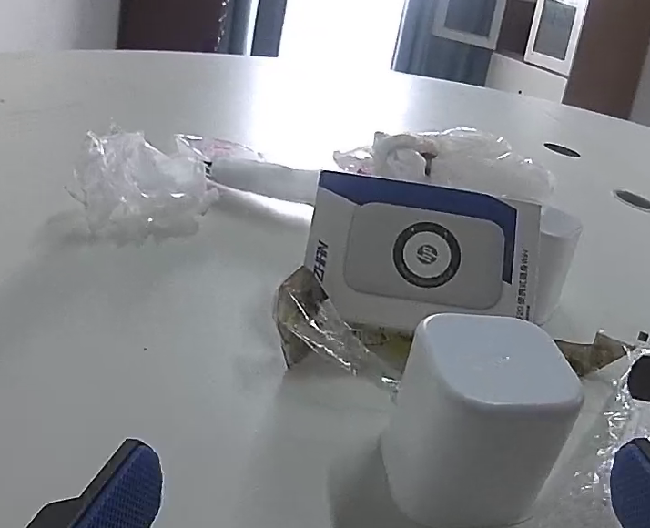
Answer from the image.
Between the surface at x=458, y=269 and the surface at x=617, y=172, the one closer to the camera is the surface at x=458, y=269.
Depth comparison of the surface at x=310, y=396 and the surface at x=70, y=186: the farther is the surface at x=70, y=186.
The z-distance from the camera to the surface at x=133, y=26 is 231.4 cm.
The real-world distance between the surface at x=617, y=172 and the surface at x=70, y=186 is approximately 72.9 cm.
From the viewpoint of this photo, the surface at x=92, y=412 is 22.4 cm away.
